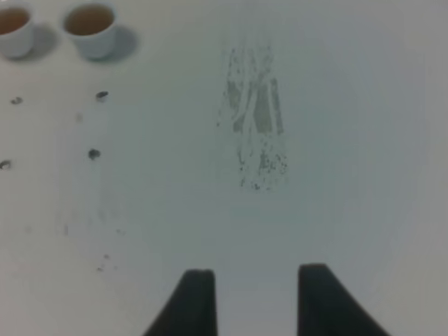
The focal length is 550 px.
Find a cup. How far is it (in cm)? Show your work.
Pixel: (88, 22)
Edge pixels: (77, 3), (112, 51)
Span in pixels = sqrt((112 - 77)**2 + (51 - 3)**2) = 59 px
True span ~ 5.3 cm
Depth = focal length * true span / span in pixels = 550 * 5.3 / 59 = 49.4 cm
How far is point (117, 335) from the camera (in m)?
0.361
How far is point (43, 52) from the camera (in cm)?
54.6
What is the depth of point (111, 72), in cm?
52.1
